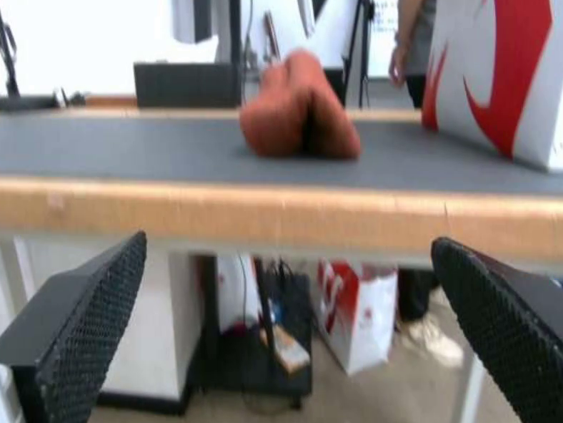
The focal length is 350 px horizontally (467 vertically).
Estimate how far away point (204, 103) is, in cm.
78.5
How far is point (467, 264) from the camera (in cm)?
10.8
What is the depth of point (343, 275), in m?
1.33
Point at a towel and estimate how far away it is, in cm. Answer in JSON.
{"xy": [300, 107], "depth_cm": 33.2}
